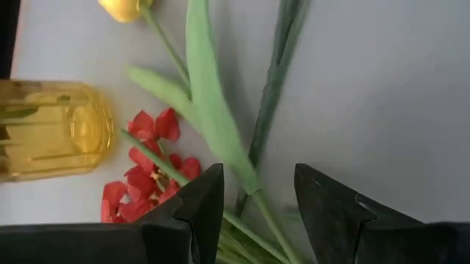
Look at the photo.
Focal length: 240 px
Query: Is my hand nearer to the long leaf at (273,87) or to the stem at (152,22)?
Result: the long leaf
Query: Quick one: lateral offset from the jaws to the yellow vase? A rough figure will do. Write numbers in words.
Result: left twelve centimetres
Query: how far do the fingers have to go forward to get to the yellow vase
A rough figure will do. Write numbers in words.
Result: four centimetres
Query: how much up/down does the arm need to go, in the gripper's frame, to face the yellow tulip straight on
A rough figure will do. Write numbers in words.
Result: up seven centimetres
Query: Approach-axis distance from fingertips to the yellow tulip, please. A rough figure will do. Write numbers in words.
Result: six centimetres
